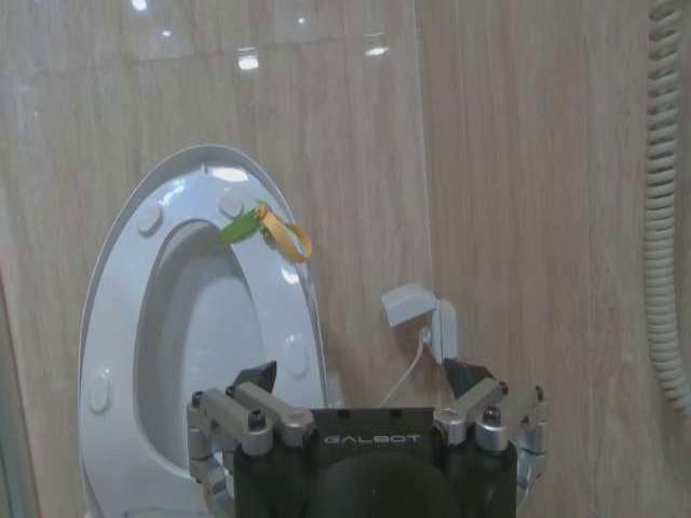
In this picture, how far from the camera is the spot at (308, 225)? Roughly is fine. Spell it out.
eighty-nine centimetres

Work out how far the spot at (308, 225) is from the spot at (149, 411). Roughly is fine. Spell it out.
forty-seven centimetres

How far off is the spot at (288, 302) from the spot at (613, 160)? Roughly is fine. Spell it out.
forty-three centimetres

